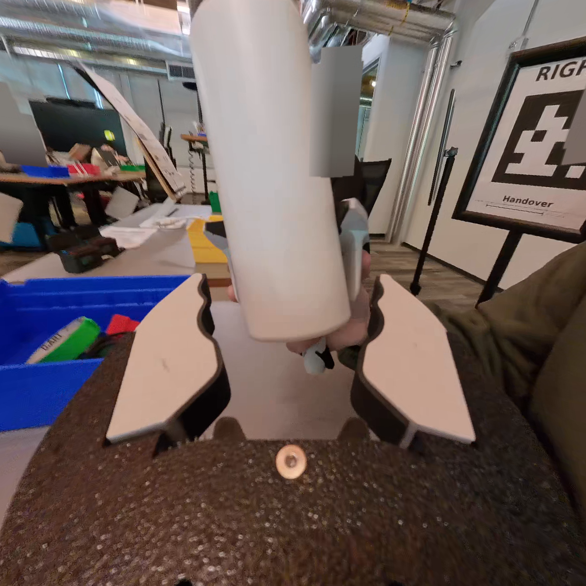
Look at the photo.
Prompt: Camera-wise, the tall white bottle located at (269, 158) or the blue bin located at (47, 396), which is closer?
Response: The tall white bottle.

Prompt: Is the separation between the green sleeve located at (523, 349) and the camera under 10 centimetres?
Response: No.

Prompt: does the stand located at (532, 142) sit further than 26 centimetres away from the lens
Response: Yes.

Prompt: Distance of the spot at (197, 52) from the lens (cm)? A rough figure will do. Don't use digits.
Response: Thirteen centimetres.

Prompt: Which of the green roll located at (70, 339) and the spot at (139, 314) is at the front, depth-wise?
Response: The green roll located at (70, 339).

Prompt: Does the spot at (568, 70) or the grey table located at (286, 399) sit farther from the camera?
Response: The spot at (568, 70).

